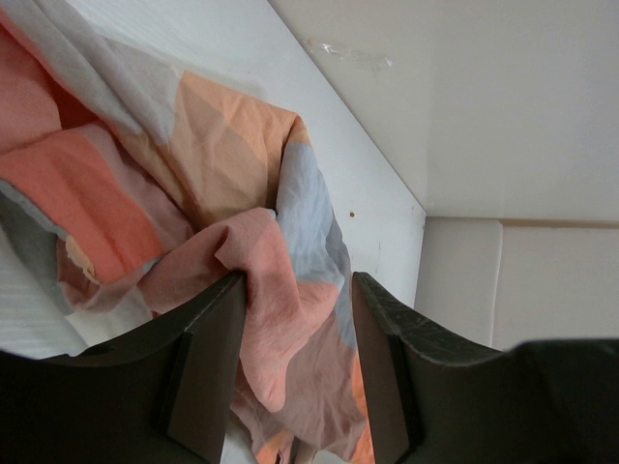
Give the along-axis distance from the fingertip plane to the cloth at [147, 174]. No need to be exact. 2 inches
Does the extended centerline of the gripper come within 1 inch of the cloth at [147, 174]? (yes/no) no
